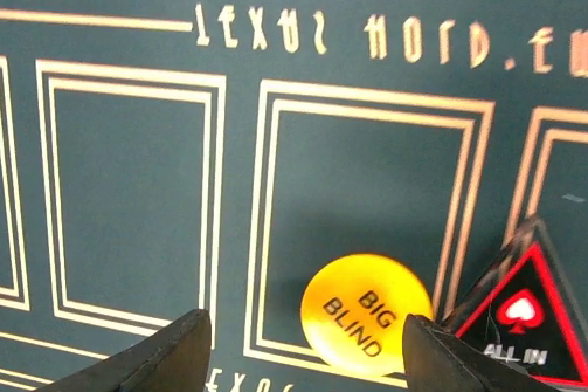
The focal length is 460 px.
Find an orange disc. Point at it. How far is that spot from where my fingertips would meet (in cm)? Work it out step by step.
Where the fingertips would meet: at (306, 322), depth ≈ 14.9 cm
Orange disc: at (365, 314), depth ≈ 17.2 cm
Ahead = object depth - fingertip depth = 17.2 - 14.9 = 2.3 cm
Right of the fingertips ≈ 2.1 cm
Down from the fingertips ≈ 0.0 cm
Total distance = √(ahead² + right² + down²) = √(2.3² + 2.1² + 0.0²) = 3.1 cm
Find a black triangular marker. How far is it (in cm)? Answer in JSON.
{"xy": [528, 318], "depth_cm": 15.7}
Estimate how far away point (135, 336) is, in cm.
20.2
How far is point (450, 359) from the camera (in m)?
0.102
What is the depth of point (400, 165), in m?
0.159
